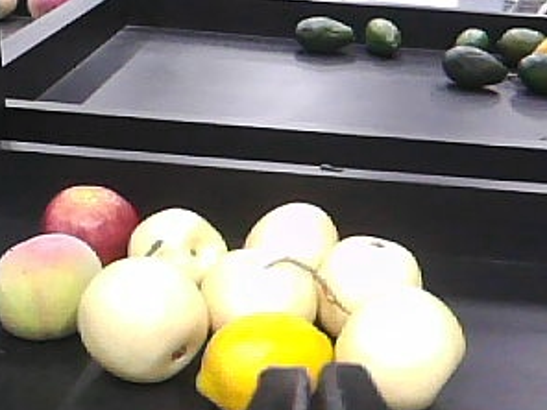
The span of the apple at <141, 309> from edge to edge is 8.4 cm.
